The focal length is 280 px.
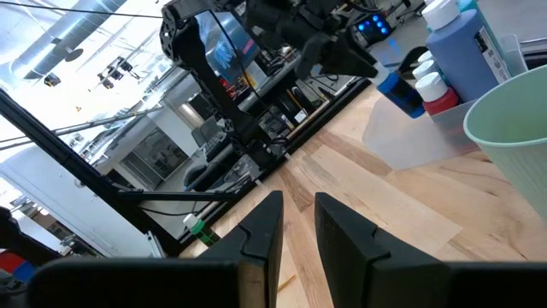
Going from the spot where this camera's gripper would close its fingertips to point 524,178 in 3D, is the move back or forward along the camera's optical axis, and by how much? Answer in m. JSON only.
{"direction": "forward", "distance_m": 0.071}

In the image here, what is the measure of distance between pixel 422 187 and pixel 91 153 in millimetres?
5195

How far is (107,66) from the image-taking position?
4.186 metres

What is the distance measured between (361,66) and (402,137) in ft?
0.381

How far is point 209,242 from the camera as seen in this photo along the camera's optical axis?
2.011 ft

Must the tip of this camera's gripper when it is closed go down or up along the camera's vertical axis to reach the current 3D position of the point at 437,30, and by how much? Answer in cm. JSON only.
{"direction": "up", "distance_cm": 15.4}

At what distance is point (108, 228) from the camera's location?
365.4cm

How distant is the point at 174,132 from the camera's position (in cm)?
485.8

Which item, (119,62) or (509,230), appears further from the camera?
(119,62)

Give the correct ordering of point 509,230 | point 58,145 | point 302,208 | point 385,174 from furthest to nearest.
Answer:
point 58,145 > point 302,208 > point 385,174 > point 509,230

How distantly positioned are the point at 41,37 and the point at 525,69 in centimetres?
470.2

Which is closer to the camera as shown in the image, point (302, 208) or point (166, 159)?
point (302, 208)

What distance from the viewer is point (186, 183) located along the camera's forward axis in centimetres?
113.8

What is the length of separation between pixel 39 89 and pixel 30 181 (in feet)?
4.485

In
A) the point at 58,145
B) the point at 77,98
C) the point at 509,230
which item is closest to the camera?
the point at 509,230

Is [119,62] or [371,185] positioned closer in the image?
[371,185]

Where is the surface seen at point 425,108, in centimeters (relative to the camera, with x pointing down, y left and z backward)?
(-5.9, -18.5, -33.8)

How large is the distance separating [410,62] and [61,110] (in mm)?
4856

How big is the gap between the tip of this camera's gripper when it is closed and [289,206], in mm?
444

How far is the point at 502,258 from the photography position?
221 millimetres

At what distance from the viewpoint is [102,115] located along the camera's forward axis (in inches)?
170.27

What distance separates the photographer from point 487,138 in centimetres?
21.0

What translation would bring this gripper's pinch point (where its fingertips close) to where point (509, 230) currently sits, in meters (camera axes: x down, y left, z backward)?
(0.044, -0.189, -0.123)

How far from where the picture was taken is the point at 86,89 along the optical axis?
4123 millimetres

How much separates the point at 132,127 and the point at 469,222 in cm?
513.4

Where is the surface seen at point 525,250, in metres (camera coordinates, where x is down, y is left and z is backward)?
(0.073, -0.196, -0.215)

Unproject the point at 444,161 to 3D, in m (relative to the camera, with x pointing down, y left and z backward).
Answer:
(0.006, -0.214, -0.346)
